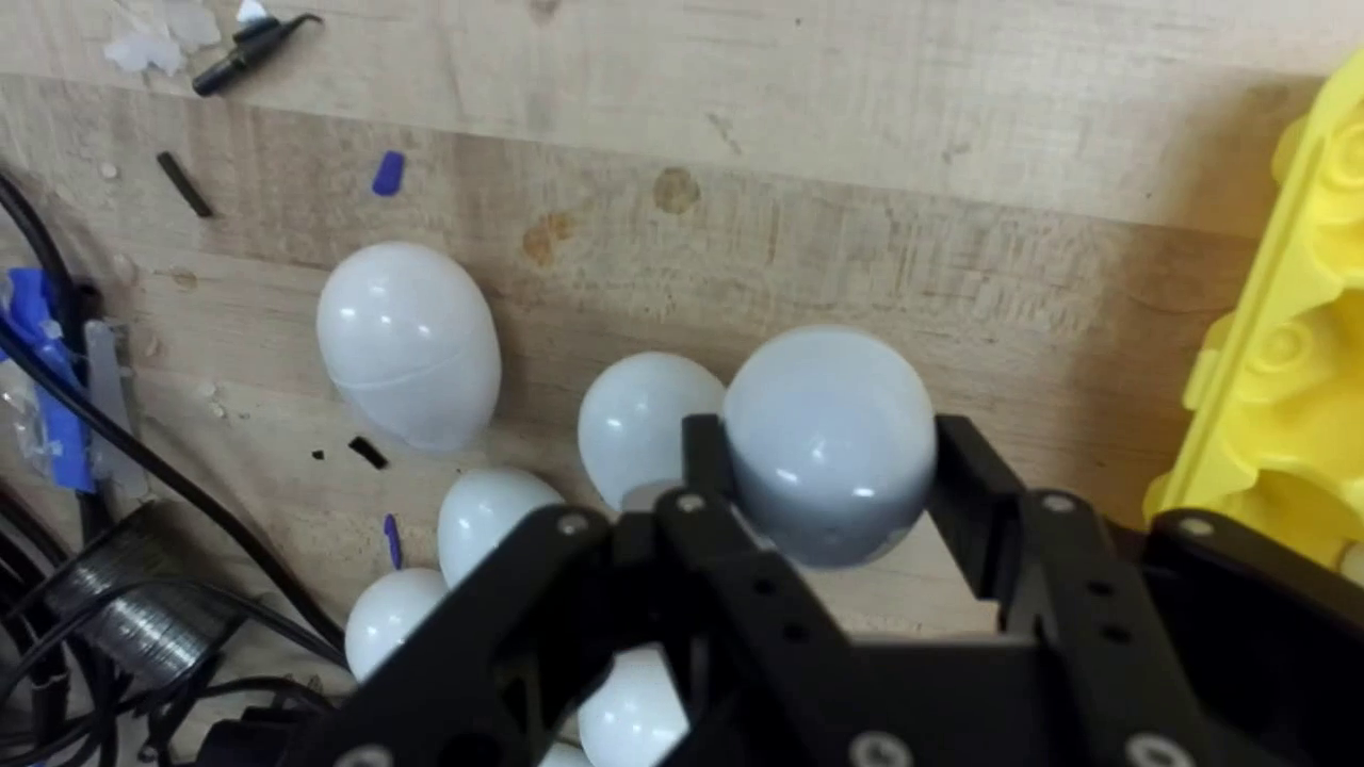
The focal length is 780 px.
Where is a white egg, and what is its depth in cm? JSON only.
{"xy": [837, 442], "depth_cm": 14.5}
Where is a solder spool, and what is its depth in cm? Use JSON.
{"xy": [144, 603], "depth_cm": 27.0}
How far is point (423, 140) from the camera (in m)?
0.22
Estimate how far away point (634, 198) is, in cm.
21.3
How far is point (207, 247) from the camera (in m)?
0.24
